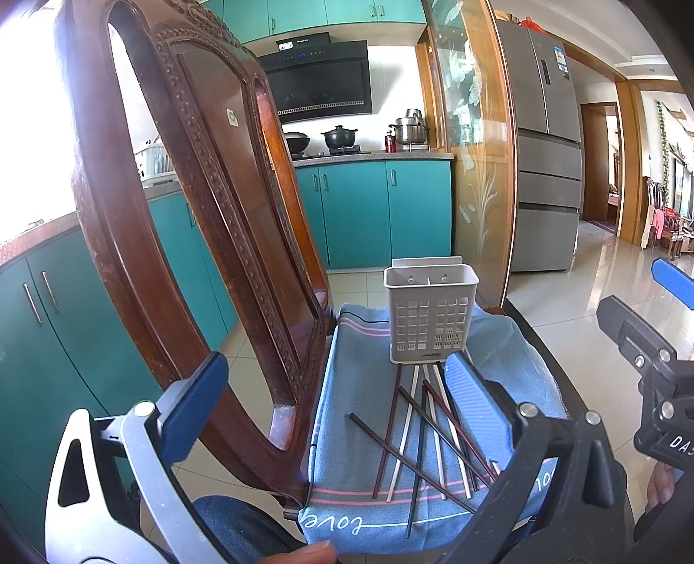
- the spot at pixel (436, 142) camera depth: 68.9 inches
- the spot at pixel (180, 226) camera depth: 36.1 inches
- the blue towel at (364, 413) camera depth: 14.0 inches
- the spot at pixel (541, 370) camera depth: 13.5 inches
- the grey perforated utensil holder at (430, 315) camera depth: 15.4 inches
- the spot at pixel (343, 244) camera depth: 69.8 inches
